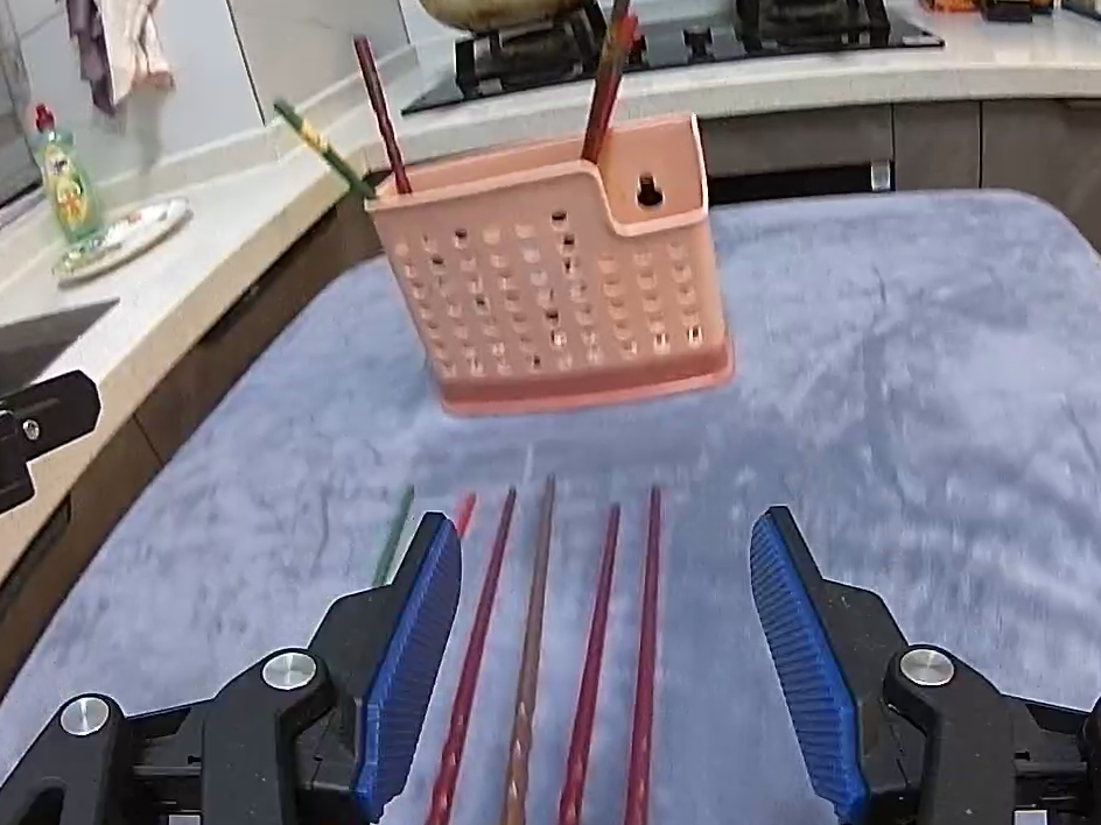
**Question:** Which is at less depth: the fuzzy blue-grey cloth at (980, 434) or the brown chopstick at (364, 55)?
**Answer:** the fuzzy blue-grey cloth

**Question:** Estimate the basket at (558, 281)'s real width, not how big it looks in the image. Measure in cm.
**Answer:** 17.8 centimeters

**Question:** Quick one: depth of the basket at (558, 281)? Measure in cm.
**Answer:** 38.8 centimeters

